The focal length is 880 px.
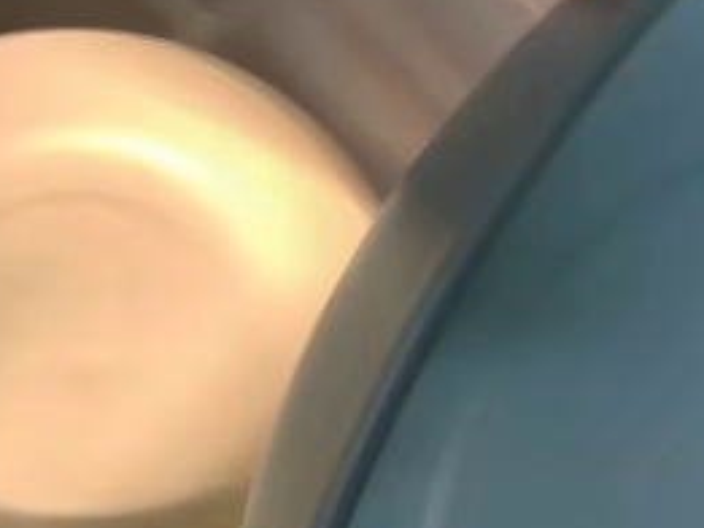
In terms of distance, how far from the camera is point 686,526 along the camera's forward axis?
0.420ft

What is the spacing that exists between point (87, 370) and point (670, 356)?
20.8 cm

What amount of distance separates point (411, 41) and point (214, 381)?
166 millimetres

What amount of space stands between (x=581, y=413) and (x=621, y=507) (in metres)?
0.017

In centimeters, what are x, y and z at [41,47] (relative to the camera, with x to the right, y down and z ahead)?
(-9.2, -6.5, 25.0)

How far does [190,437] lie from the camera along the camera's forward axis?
288 mm

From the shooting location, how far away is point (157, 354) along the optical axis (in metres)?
0.289

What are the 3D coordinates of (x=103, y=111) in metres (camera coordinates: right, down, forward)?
(-0.080, -0.049, 0.275)

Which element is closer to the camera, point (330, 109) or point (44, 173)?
point (44, 173)

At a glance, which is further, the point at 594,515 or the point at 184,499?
the point at 184,499

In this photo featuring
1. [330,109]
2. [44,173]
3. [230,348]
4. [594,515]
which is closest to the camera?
[594,515]

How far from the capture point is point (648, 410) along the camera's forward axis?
0.120 m

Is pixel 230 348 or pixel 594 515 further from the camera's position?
pixel 230 348

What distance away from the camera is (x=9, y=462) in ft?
0.886

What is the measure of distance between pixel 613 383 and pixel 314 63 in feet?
0.837

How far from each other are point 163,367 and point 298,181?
7.7 centimetres

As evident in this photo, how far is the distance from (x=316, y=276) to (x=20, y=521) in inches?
4.97

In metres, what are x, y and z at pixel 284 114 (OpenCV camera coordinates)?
(-0.022, -0.047, 0.274)

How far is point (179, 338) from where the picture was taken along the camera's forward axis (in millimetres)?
292

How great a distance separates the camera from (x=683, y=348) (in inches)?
4.72

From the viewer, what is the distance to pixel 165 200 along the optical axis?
29.2cm

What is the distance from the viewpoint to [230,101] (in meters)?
0.277

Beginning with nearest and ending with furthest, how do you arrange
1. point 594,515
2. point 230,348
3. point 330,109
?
point 594,515 → point 230,348 → point 330,109
